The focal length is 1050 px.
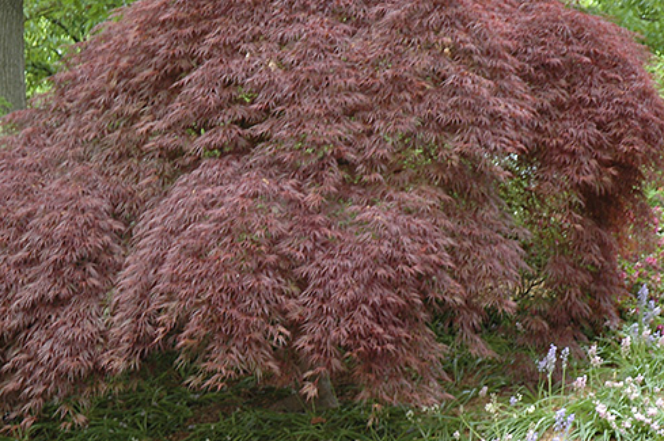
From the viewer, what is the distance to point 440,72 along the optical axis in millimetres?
5248

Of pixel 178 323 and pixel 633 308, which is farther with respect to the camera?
pixel 633 308

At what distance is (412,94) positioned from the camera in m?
5.18

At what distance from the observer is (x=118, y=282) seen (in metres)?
5.04

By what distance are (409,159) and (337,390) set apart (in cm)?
202

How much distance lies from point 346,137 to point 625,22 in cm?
970

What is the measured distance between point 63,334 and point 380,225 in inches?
64.1

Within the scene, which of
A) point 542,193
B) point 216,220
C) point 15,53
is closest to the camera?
point 216,220

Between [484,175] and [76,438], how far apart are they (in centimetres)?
282

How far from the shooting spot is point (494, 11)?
5.81 metres

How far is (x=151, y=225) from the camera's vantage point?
5.14 meters

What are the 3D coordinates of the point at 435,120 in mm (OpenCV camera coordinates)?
(502, -490, 5177)

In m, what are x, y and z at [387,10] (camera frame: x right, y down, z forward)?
(0.28, -1.07, 5.40)

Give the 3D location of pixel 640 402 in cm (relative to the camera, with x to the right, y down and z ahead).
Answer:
(163, 96, 567)

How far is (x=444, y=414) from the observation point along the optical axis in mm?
5953

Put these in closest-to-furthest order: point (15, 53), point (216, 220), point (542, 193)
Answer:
1. point (216, 220)
2. point (542, 193)
3. point (15, 53)

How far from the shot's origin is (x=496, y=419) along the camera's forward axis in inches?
227

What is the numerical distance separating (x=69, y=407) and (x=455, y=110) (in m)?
2.42

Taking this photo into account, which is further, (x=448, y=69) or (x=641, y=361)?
(x=641, y=361)

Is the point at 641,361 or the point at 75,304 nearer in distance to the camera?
the point at 75,304

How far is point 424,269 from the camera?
15.8ft

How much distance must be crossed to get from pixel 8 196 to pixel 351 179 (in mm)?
1883

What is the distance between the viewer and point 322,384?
19.6ft
